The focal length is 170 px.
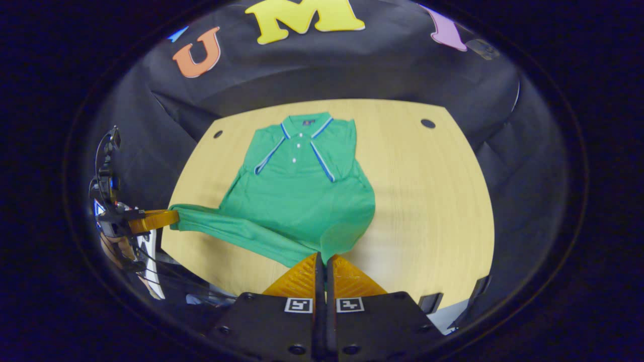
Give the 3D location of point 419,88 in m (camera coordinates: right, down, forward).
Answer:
(0.363, -0.415, 0.415)

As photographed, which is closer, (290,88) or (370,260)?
(370,260)

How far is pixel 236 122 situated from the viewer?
1.934ft

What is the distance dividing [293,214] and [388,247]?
0.695ft

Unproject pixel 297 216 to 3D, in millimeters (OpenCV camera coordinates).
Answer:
(-54, 76, 333)

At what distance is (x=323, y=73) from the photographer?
429 mm

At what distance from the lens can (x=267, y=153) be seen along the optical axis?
1.476 ft

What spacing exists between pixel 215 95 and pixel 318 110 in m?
0.491

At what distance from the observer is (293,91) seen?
522 millimetres

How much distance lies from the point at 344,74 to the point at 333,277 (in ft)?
2.000

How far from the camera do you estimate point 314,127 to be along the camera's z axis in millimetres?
480

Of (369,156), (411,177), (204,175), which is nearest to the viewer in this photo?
(411,177)

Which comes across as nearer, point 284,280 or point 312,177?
point 284,280

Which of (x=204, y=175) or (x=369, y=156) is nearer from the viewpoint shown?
(x=369, y=156)

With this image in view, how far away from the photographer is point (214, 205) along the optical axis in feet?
1.261

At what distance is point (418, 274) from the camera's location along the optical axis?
0.759ft

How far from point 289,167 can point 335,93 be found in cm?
38.9

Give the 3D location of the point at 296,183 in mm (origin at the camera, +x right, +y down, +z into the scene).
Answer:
(-64, -5, 381)

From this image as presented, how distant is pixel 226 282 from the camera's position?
0.268 meters

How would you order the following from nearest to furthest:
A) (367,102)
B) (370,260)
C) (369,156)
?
(370,260) → (369,156) → (367,102)

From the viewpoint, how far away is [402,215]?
0.992 ft

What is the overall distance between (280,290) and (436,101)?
77.1cm

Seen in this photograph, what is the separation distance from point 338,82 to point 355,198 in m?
0.471
